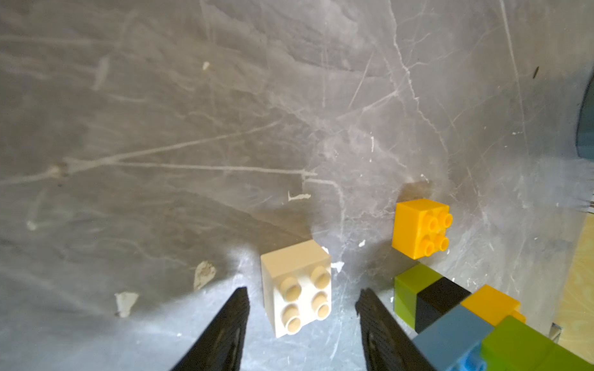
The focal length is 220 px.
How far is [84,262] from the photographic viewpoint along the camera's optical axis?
0.081 metres

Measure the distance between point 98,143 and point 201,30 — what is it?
0.054m

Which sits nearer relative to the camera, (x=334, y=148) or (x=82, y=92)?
(x=82, y=92)

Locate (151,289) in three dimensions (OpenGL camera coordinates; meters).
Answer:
(-0.062, -0.041, -0.093)

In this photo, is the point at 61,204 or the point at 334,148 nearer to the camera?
the point at 61,204

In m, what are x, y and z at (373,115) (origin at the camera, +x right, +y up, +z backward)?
(0.046, 0.039, -0.127)

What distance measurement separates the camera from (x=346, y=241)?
13.7cm

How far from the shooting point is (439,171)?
0.546 ft

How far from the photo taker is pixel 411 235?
0.141 metres

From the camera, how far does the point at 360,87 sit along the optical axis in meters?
0.119

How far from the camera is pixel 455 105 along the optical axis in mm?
159

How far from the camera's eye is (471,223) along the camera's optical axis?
8.07 inches

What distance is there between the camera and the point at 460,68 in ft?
0.505

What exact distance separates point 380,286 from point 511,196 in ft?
0.647

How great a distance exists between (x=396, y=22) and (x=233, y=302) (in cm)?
15.8

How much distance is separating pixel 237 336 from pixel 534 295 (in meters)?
0.494

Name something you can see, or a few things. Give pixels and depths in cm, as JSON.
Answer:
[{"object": "white brick", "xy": [297, 288], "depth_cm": 10.1}]
